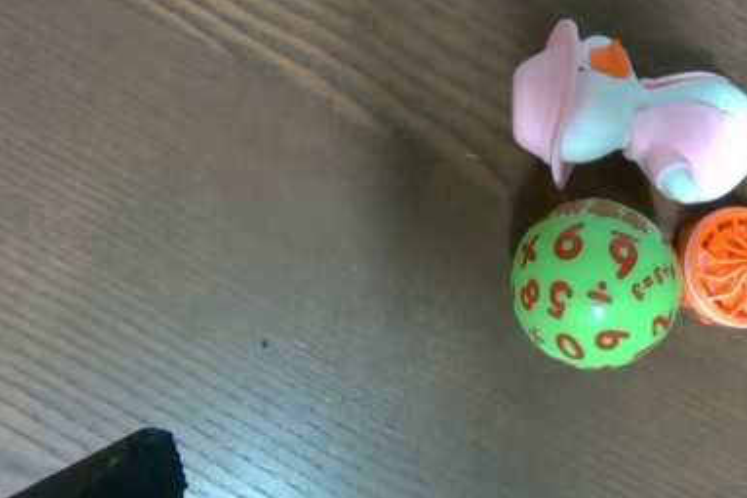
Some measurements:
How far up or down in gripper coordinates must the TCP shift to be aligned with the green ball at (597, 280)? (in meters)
down: 0.037
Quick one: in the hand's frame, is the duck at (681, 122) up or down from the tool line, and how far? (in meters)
up: 0.004
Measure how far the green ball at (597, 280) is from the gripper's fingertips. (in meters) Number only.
0.134
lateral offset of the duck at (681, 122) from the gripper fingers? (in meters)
right: 0.084
